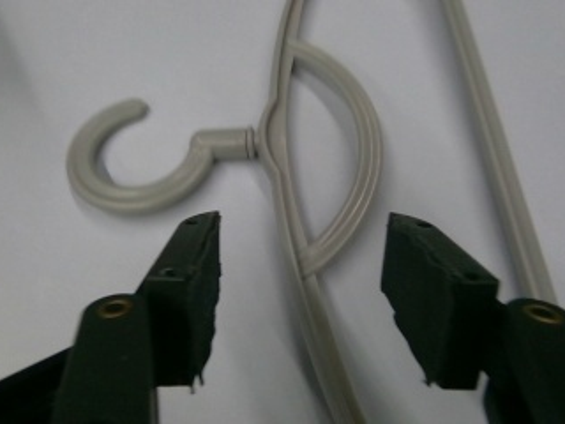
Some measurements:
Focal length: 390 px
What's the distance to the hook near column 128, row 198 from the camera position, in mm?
Its depth is about 162 mm.
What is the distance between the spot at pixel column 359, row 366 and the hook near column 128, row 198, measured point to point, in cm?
I'd say 11.5 cm.
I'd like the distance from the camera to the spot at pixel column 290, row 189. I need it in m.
About 0.164 m from the camera.
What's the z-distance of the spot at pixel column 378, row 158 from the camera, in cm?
Maybe 16.9 cm.
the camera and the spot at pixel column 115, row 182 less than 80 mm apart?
No
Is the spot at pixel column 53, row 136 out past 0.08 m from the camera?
Yes
